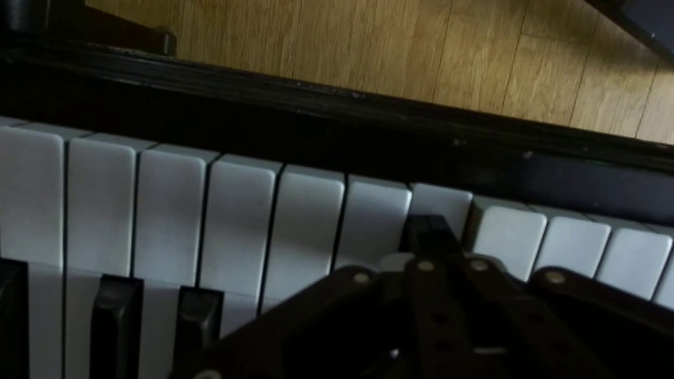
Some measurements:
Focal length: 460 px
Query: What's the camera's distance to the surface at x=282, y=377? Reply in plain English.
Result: The depth is 87 mm.
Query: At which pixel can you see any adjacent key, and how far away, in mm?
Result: x=507, y=235, 159 mm
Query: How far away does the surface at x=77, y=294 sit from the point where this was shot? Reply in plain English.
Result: The surface at x=77, y=294 sits about 166 mm away.
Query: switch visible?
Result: no
